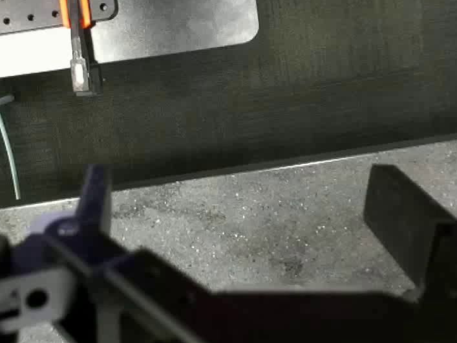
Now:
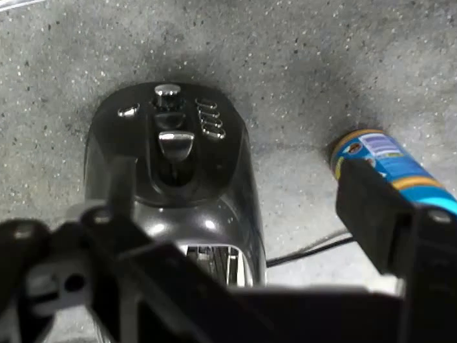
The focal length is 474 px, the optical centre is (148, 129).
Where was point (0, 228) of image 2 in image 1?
on the gripper
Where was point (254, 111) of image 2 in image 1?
out of view
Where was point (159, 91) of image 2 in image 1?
out of view
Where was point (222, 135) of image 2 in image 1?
out of view
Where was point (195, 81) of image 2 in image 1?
out of view
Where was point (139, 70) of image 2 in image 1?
out of view
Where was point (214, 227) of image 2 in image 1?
out of view
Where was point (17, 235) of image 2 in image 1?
on the gripper
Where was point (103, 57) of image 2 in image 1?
out of view
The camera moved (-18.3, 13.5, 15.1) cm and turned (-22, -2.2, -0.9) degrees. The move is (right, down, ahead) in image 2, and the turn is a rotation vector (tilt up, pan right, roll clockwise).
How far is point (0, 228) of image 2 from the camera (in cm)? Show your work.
Same point in image 1: it moves with the camera, so can't triangulate
Depth ≈ 11.4 cm
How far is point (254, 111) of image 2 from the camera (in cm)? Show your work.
Same point in image 1: out of view, so can't triangulate
Depth ≈ 50.0 cm
